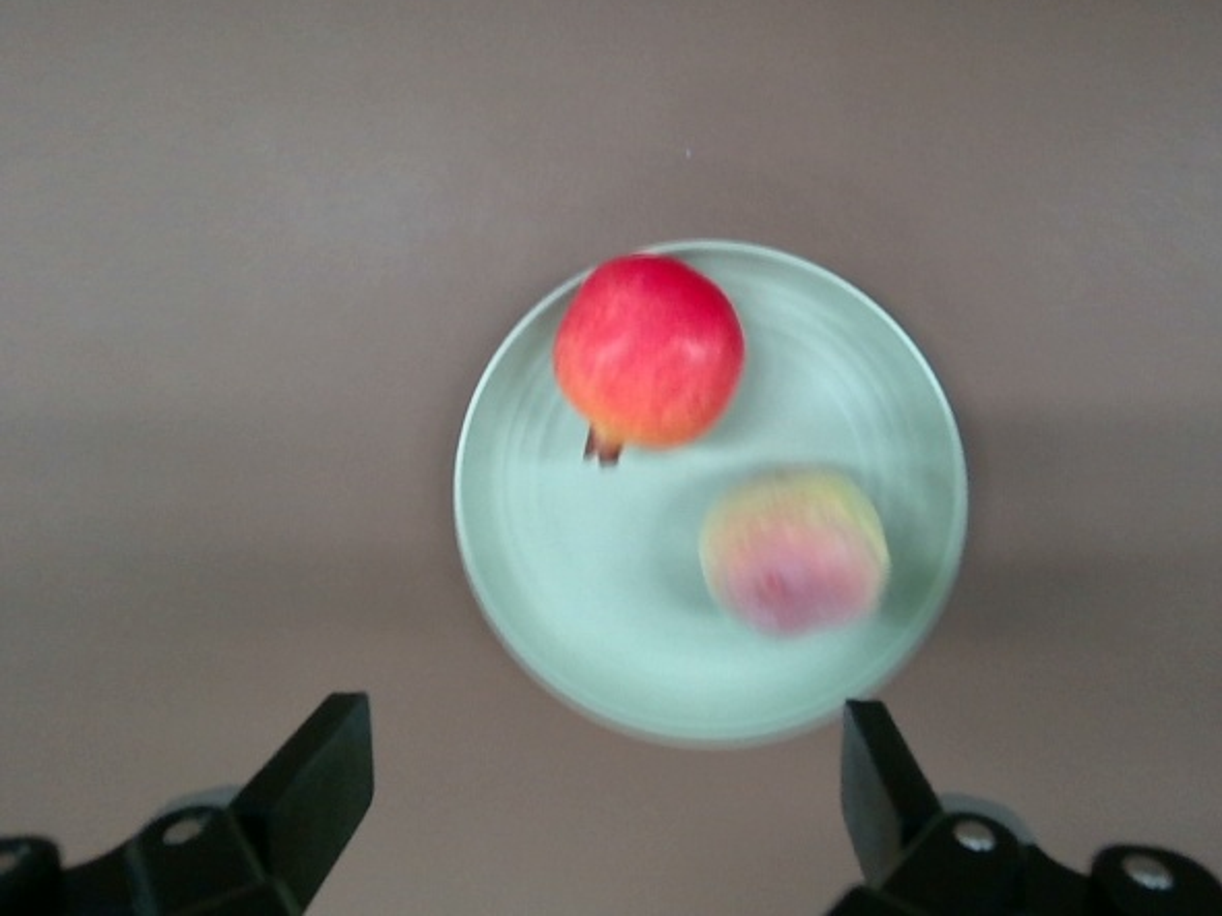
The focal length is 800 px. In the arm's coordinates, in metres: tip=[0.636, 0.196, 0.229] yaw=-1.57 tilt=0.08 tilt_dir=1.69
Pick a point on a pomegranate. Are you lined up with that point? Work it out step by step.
Pomegranate: pixel (650, 338)
Spot straight below the gripper: (676, 491)
Gap right in the image ≈ -0.005 m
Gap up in the image ≈ 0.074 m
Image right, in the arm's axes = (cos(yaw), sin(yaw)) = (cos(-1.57), sin(-1.57)) = (0.001, -1.000)
Image up, in the arm's axes = (-sin(yaw), cos(yaw)) = (1.000, 0.001)
Move = gap right × image right + gap up × image up = -0.005 × (0.001, -1.000) + 0.074 × (1.000, 0.001) = (0.074, 0.005) m
New position = tip + move = (0.636, 0.196) + (0.074, 0.005) = (0.710, 0.201) m
Distance to move = √(0.074² + 0.005²) = 0.074 m
Lined up (within 0.02 m)? 0.074 ≥ 0.02, so no
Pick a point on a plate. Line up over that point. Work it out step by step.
Plate: pixel (575, 548)
Spot straight below the gripper: (676, 491)
Gap right in the image ≈ -0.048 m
Gap up in the image ≈ -0.027 m
Image right, in the arm's axes = (cos(yaw), sin(yaw)) = (cos(-1.57), sin(-1.57)) = (0.001, -1.000)
Image up, in the arm's axes = (-sin(yaw), cos(yaw)) = (1.000, 0.001)
Move = gap right × image right + gap up × image up = -0.048 × (0.001, -1.000) + (-0.027) × (1.000, 0.001) = (-0.027, 0.048) m
New position = tip + move = (0.636, 0.196) + (-0.027, 0.048) = (0.609, 0.244) m
Distance to move = √((-0.027)² + 0.048²) = 0.055 m
Lined up to begin with (within 0.02 m)? 0.055 ≥ 0.02, so no
